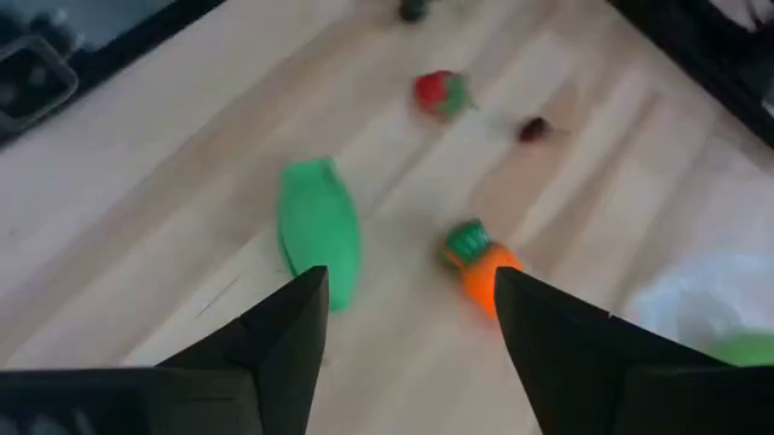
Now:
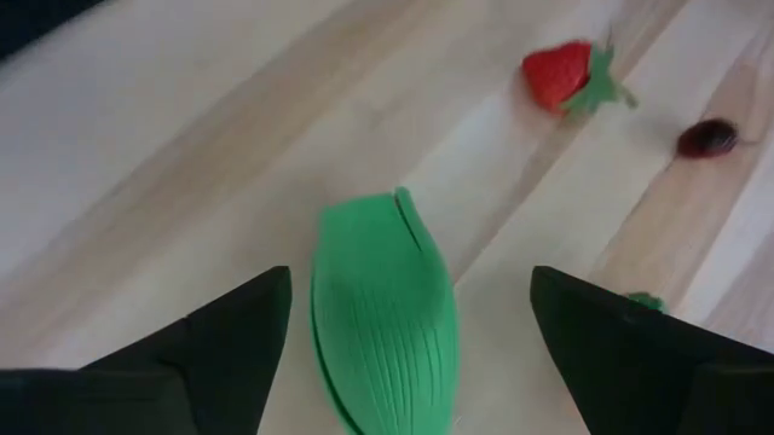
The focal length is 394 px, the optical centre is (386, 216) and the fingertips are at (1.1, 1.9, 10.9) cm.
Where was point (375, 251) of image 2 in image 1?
[309, 189]
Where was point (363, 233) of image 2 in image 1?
[304, 180]
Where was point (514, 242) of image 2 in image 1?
[406, 197]
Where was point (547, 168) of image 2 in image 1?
[428, 149]
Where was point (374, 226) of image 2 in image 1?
[310, 176]
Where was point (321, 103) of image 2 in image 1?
[286, 108]
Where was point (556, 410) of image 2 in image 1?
[430, 293]
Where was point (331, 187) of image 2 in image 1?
[291, 160]
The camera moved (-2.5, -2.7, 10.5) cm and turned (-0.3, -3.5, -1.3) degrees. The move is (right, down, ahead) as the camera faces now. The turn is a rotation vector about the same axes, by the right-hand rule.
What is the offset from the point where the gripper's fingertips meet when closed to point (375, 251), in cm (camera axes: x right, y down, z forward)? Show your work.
In image 1: (309, 189)
Lens distortion: small
Without the rotation = (309, 189) rotated by (0.3, 3.5, 1.3) degrees = (334, 186)
Disparity in y = 186 - 251 = -65 px
Pixels from centre = 186 - 216 = -30 px
Depth = (focal length × move down - pixels from centre × move ahead) / disparity = (394 × (-2.7) - (-30) × 10.5) / (-65) = (-1063.8 - (-315)) / (-65) = -748.8 / (-65) = 11.5 cm
Right of the camera = (x - centre x) × depth / focal length = (375 - 386) × 11.5 / 394 = -0.3 cm
Down from the camera = (y - centre y) × depth / focal length = (251 - 216) × 11.5 / 394 = 1.0 cm
From the fingertips = (right, down, depth) - fingertips = (-0.3, 1.0, 11.5) - (1.1, 1.9, 10.9) = (-1.4, -0.9, 0.6) cm
Between the fingers? maybe
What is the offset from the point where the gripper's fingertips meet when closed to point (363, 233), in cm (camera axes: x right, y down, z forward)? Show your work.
In image 1: (304, 180)
Lens distortion: small
Without the rotation = (304, 180) rotated by (0.3, 3.5, 1.3) degrees = (330, 177)
Disparity in y = 177 - 233 = -56 px
Pixels from centre = 177 - 216 = -39 px
Depth = (focal length × move down - pixels from centre × move ahead) / disparity = (394 × (-2.7) - (-39) × 10.5) / (-56) = (-1063.8 - (-409.5)) / (-56) = -654.3 / (-56) = 11.7 cm
Right of the camera = (x - centre x) × depth / focal length = (363 - 386) × 11.7 / 394 = -0.7 cm
Down from the camera = (y - centre y) × depth / focal length = (233 - 216) × 11.7 / 394 = 0.5 cm
From the fingertips = (right, down, depth) - fingertips = (-0.7, 0.5, 11.7) - (1.1, 1.9, 10.9) = (-1.8, -1.4, 0.8) cm
Between the fingers? maybe
